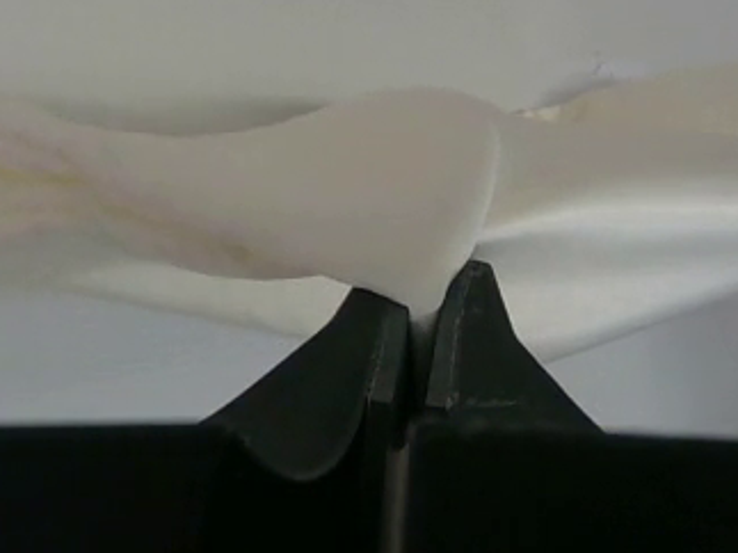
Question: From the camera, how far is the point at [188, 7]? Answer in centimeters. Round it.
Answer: 45

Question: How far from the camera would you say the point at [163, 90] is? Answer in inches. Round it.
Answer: 18

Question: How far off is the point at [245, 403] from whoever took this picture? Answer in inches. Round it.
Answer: 4

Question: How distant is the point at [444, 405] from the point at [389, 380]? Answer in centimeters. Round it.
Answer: 1

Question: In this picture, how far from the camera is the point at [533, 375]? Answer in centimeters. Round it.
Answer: 9

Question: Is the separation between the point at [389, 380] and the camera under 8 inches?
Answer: yes

